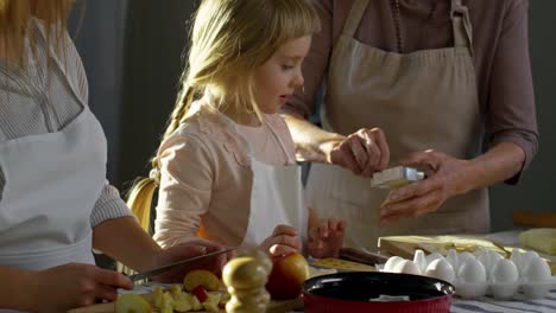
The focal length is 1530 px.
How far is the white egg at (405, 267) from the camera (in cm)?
236.9
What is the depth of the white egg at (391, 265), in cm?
240.4
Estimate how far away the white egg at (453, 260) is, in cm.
244.0
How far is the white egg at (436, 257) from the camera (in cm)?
246.5
